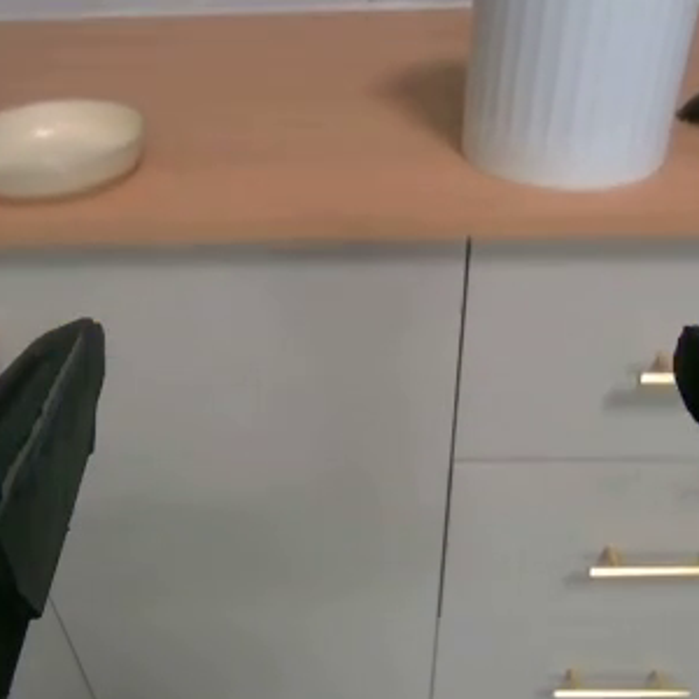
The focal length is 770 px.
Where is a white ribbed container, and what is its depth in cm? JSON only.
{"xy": [583, 8], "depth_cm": 42.2}
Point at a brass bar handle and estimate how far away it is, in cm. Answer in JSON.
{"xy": [572, 690], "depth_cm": 79.9}
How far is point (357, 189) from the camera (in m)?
0.48
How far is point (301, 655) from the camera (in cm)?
79.1
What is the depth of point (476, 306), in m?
0.52
